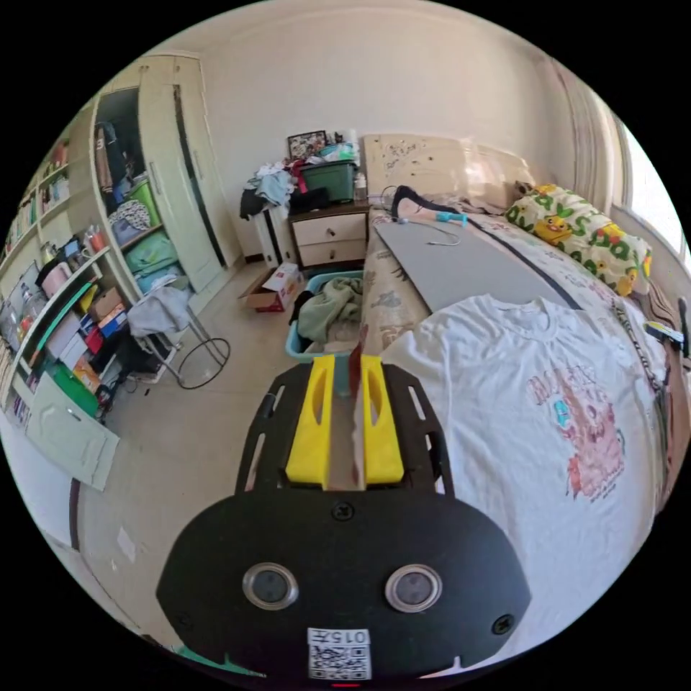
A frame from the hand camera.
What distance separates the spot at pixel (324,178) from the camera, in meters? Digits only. 1.256
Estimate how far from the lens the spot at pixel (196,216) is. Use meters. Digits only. 1.317
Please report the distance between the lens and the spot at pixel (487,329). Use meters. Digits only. 0.345
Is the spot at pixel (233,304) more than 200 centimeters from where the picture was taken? no
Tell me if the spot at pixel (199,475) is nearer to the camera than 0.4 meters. no
